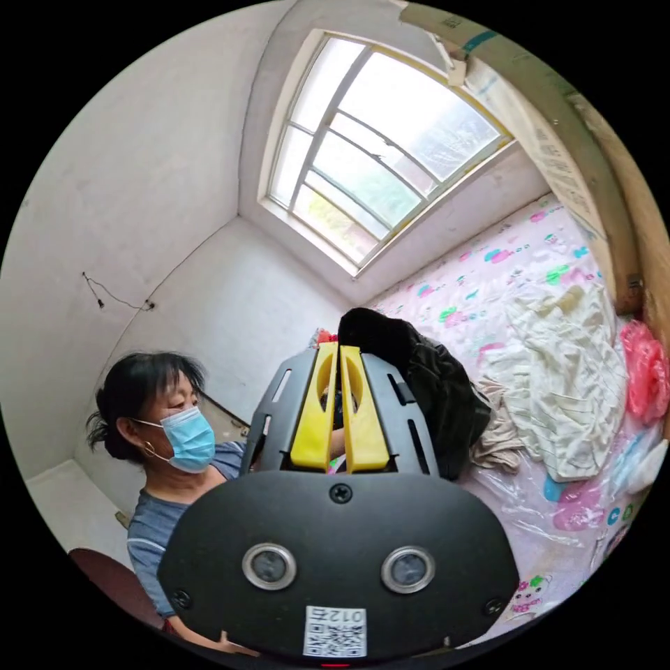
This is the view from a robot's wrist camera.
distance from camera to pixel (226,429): 2.40 m
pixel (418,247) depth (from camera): 1.94 m
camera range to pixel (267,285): 2.96 m
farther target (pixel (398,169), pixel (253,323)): pixel (253,323)
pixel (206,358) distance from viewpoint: 2.41 m
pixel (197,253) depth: 2.54 m
